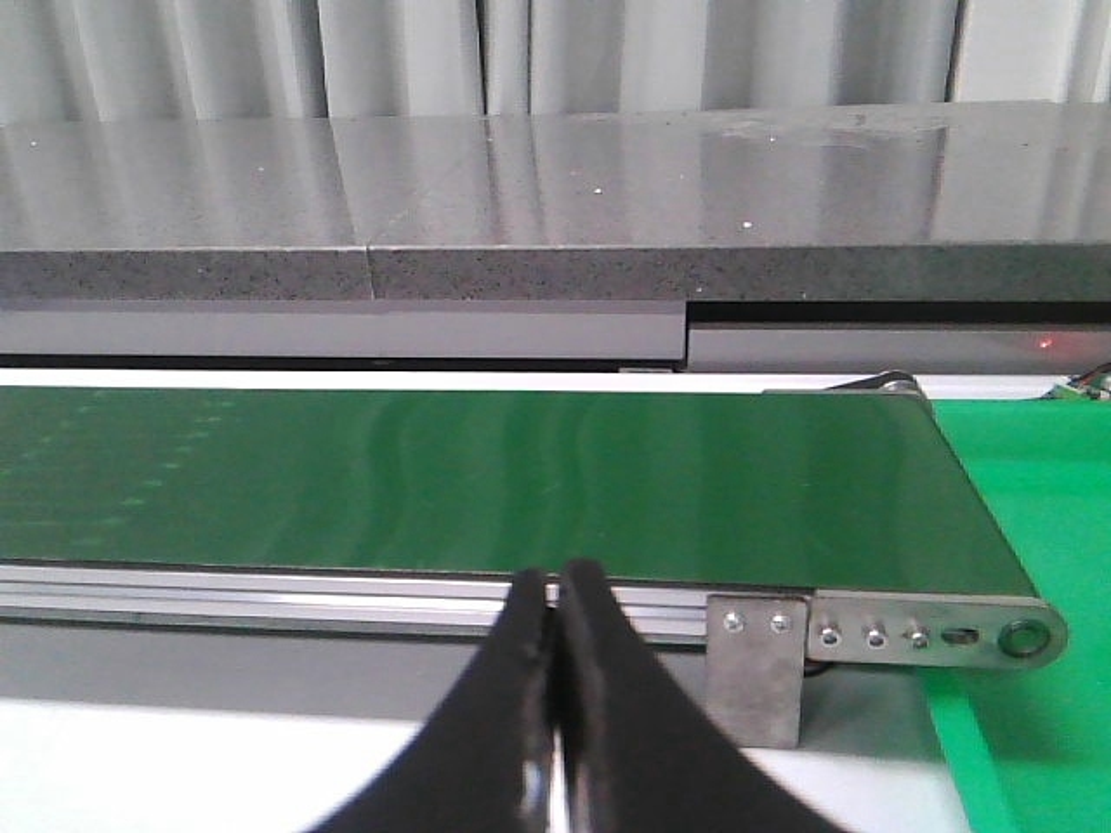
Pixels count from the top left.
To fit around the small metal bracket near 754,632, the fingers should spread three centimetres.
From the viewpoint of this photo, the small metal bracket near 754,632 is twenty-nine centimetres away.
